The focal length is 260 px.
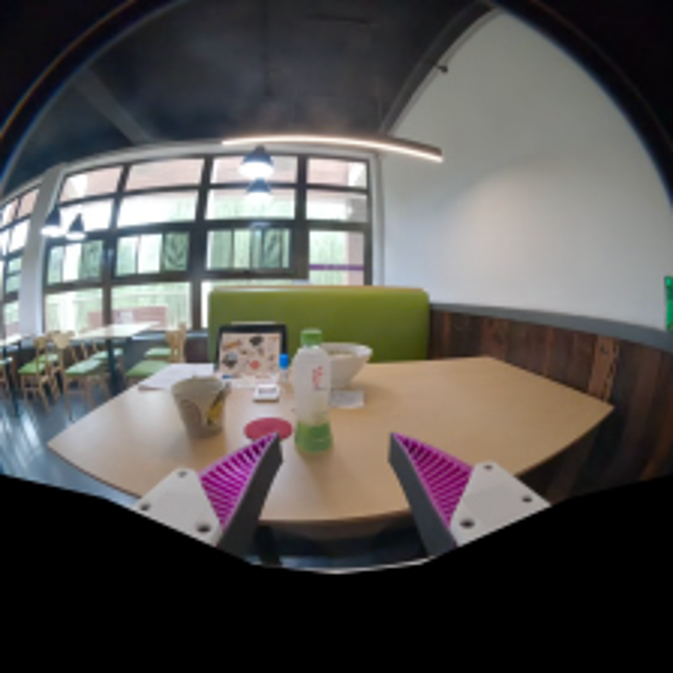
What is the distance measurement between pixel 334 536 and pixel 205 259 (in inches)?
131.20

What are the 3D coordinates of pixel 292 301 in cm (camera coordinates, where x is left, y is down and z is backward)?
(24.1, -18.4, -142.3)

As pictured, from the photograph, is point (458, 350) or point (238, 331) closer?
point (238, 331)

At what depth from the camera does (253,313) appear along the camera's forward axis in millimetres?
1400

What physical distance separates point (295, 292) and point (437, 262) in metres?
1.123

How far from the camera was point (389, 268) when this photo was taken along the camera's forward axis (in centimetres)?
293.9

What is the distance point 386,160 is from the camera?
270.0cm

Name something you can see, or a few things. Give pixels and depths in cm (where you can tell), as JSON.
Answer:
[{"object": "white cap", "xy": [196, 407], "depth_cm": 37.2}, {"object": "green bench", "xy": [316, 310], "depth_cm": 144.6}, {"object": "small red dish", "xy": [268, 431]}, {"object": "wooden table", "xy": [452, 407], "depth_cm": 52.8}]

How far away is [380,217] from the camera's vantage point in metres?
3.099

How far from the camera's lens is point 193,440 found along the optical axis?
37.5 cm

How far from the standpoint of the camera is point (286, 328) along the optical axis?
0.892 meters

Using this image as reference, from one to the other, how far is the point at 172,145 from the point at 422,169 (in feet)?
10.175

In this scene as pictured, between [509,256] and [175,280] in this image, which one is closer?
[509,256]

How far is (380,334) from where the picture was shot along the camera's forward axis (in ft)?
4.938

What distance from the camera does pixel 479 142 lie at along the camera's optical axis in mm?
1056

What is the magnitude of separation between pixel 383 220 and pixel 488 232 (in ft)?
6.748

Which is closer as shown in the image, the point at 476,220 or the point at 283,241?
the point at 476,220

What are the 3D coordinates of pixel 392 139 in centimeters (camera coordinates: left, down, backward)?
(-28.9, -102.4, -106.8)
